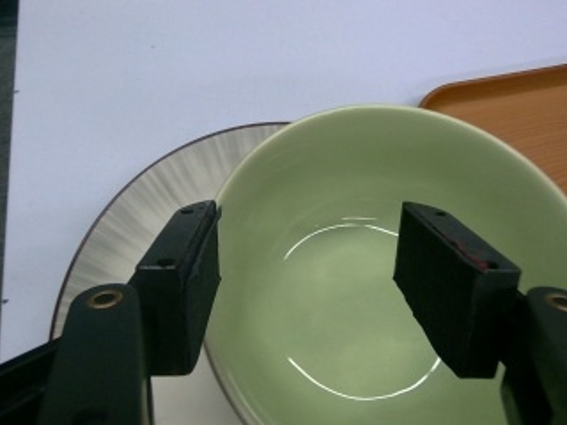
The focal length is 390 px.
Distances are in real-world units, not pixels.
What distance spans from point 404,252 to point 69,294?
122 mm

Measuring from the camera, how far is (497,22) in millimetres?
264

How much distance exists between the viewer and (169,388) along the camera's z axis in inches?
6.09

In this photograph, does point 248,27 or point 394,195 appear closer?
point 394,195

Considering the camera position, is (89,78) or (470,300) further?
(89,78)

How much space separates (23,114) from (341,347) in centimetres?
20.9

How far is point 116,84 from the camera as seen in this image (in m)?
0.22

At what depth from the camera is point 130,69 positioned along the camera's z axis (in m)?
0.23

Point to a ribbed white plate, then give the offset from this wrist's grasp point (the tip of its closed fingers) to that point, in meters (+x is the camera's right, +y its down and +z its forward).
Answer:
[153,195], offset (-0.064, -0.015, 0.055)

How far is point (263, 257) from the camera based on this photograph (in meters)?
0.16

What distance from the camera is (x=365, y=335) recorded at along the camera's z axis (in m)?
0.17

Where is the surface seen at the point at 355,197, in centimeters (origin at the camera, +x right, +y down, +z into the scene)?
(3.1, -0.6, 16.7)

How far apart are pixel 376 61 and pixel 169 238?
206mm

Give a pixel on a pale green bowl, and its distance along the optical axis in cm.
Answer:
[364, 266], 17.8 cm

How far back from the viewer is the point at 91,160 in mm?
200

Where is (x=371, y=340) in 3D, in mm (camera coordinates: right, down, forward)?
(37, 55, 165)

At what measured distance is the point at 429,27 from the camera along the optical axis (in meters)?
0.26

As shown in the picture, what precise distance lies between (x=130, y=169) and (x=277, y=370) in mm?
125
